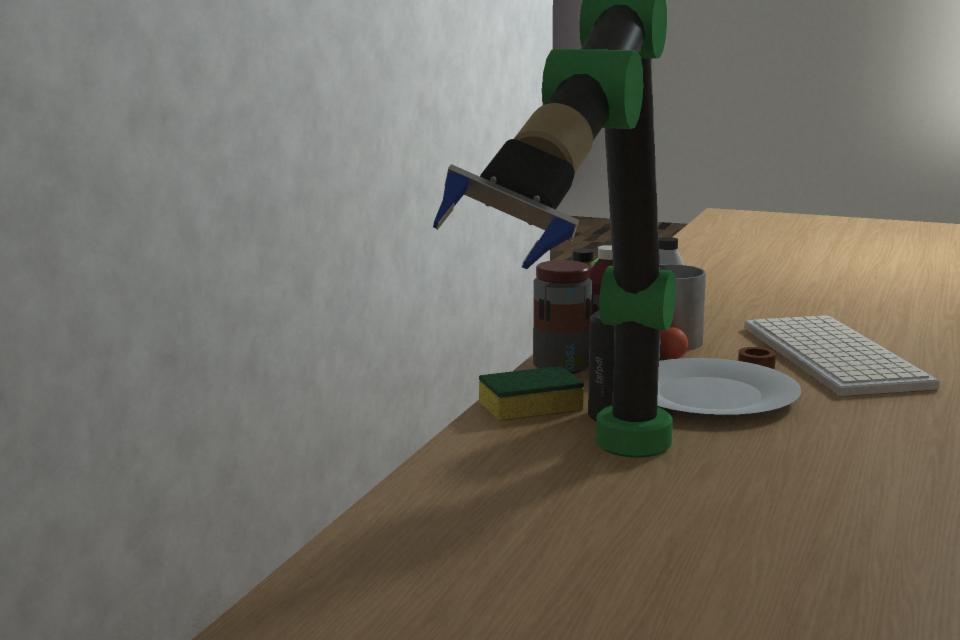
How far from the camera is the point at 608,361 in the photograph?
4.600 feet

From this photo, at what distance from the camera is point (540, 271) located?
1.581 m

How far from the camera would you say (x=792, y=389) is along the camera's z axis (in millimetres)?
1502

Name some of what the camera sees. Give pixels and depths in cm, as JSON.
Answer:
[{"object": "keyboard", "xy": [840, 356], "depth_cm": 161.7}]

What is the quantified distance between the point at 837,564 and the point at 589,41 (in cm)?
49.8

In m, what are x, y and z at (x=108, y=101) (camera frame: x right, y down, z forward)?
(-0.406, -0.239, 1.375)

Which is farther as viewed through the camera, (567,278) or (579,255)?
(579,255)

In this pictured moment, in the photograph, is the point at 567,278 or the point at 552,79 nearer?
the point at 552,79

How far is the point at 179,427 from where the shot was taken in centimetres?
156.1

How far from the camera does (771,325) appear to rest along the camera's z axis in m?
1.757

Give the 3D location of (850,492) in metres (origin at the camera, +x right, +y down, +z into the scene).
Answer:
(0.365, 0.170, 1.241)

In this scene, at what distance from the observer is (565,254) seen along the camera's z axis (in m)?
5.548

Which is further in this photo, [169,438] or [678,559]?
[169,438]

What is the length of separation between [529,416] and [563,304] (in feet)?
0.605

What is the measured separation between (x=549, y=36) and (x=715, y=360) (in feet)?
4.296

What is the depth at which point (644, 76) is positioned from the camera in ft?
3.847

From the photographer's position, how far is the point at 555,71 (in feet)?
3.259

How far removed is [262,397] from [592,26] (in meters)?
0.812
